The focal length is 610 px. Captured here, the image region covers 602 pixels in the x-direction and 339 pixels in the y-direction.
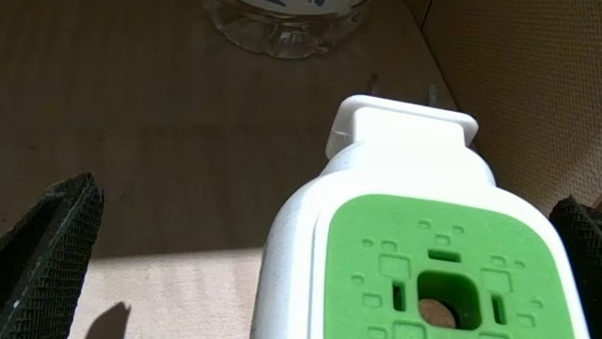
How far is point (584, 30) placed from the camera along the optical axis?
0.539 feet

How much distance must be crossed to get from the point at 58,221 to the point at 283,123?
12.6 cm

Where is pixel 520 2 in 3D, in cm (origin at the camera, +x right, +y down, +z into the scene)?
(6.7, -5.1, 19.3)

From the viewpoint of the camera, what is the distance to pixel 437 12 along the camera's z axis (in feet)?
0.815

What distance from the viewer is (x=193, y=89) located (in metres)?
0.219

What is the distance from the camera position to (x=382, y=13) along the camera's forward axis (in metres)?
0.266

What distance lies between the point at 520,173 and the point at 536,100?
2.4 centimetres

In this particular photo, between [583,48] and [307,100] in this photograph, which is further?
[307,100]

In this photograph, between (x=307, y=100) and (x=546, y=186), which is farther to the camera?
(x=307, y=100)

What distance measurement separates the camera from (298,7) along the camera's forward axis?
21.5 centimetres

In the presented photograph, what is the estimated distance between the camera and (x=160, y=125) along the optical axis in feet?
0.670

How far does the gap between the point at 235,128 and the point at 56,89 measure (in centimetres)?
6.3

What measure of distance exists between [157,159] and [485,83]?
11.5cm

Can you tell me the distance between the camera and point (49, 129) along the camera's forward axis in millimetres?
196

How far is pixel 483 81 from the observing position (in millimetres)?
214

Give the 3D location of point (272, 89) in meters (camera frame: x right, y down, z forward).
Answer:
(-0.011, -0.029, 0.224)

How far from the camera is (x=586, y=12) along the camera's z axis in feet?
0.539

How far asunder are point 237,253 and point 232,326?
0.076 feet

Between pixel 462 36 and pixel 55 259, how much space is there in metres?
0.181

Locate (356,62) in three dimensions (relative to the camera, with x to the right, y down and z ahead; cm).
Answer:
(2.1, -4.1, 24.3)
